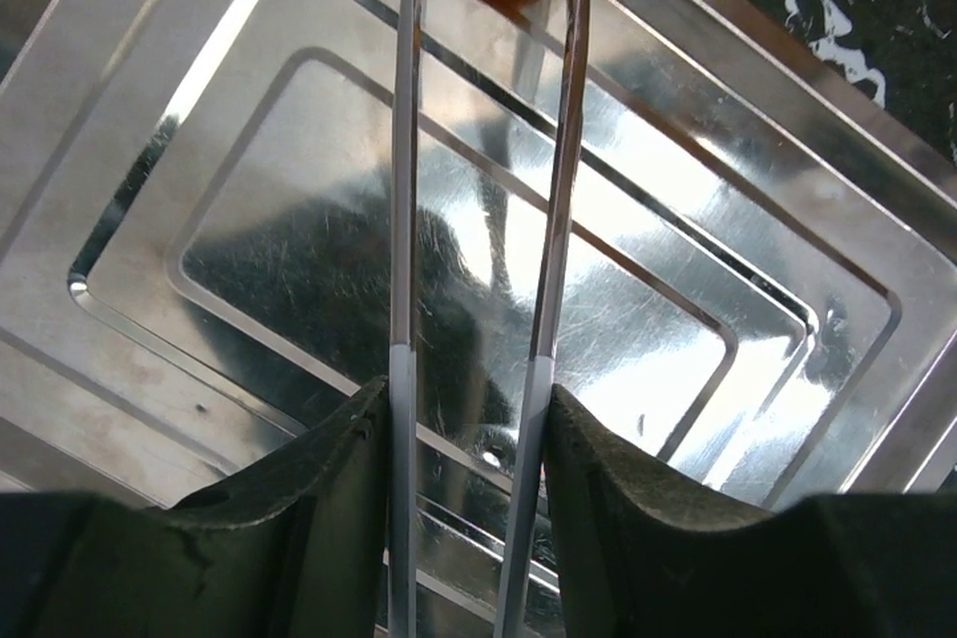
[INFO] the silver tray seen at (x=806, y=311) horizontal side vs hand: right
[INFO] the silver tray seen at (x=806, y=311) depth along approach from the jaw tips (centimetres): 5.0
